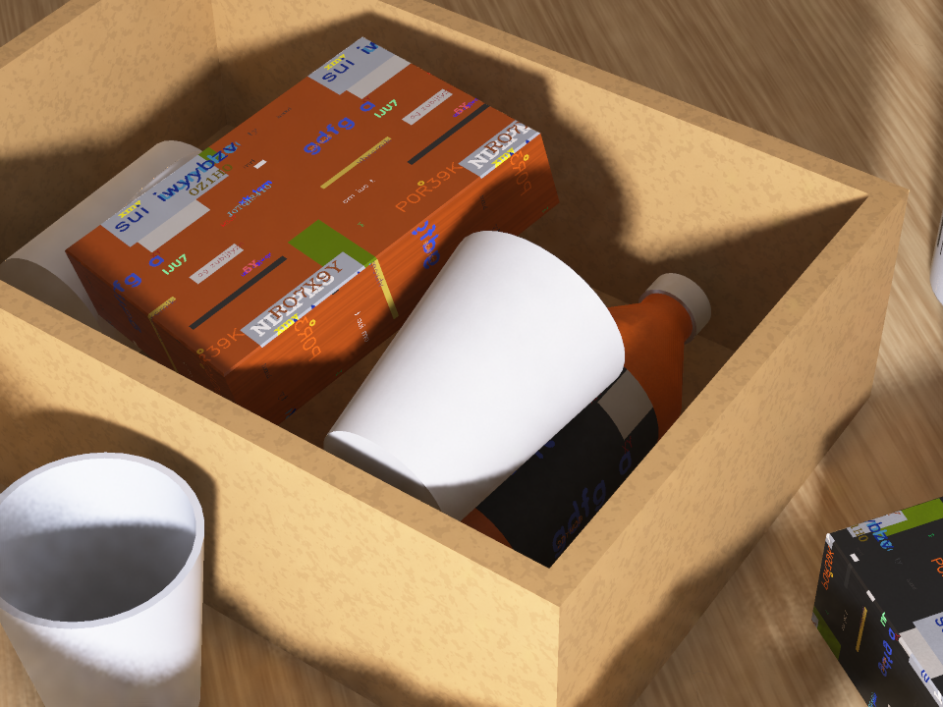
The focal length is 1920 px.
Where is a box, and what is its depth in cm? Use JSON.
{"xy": [311, 229], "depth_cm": 76.9}
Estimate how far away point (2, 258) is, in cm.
90.0
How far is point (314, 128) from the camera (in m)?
0.81
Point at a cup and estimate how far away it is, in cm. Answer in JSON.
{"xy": [480, 374], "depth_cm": 68.7}
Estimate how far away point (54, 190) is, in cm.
91.2
